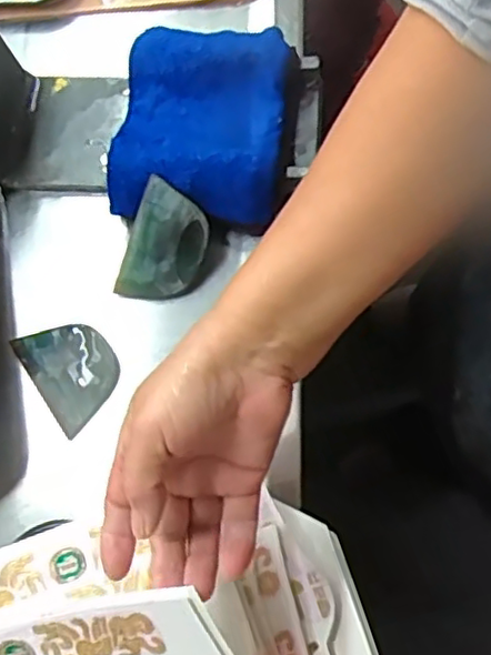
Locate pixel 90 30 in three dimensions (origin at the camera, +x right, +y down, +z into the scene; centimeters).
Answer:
(-14.3, -27.5, 62.8)

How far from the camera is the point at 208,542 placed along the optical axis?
0.372 m

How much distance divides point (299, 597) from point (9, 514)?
0.206 metres

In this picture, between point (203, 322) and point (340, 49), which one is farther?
point (340, 49)

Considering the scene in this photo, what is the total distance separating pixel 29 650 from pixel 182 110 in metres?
0.367

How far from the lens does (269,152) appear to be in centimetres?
49.4

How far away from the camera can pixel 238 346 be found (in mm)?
335

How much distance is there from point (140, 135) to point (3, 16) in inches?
8.10

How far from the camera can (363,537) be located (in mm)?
1005

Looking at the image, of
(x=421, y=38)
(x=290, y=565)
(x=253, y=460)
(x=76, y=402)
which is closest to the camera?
(x=421, y=38)

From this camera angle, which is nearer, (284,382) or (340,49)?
(284,382)

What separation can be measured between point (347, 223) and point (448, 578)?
0.819 metres

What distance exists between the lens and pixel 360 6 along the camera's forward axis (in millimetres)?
887

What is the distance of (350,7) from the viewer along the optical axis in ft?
2.901

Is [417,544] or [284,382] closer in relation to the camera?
[284,382]

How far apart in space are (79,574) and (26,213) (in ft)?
0.919

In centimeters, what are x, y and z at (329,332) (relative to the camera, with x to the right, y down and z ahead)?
(4.1, 0.2, 34.6)

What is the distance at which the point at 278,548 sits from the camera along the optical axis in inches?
17.49

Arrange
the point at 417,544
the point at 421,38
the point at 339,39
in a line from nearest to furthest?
the point at 421,38 → the point at 339,39 → the point at 417,544

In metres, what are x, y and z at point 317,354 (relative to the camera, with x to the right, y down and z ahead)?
(0.036, 0.013, 0.351)

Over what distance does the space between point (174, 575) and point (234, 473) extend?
6.0 centimetres

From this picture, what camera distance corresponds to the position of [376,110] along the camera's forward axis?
32.6cm

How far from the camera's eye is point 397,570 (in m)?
1.004
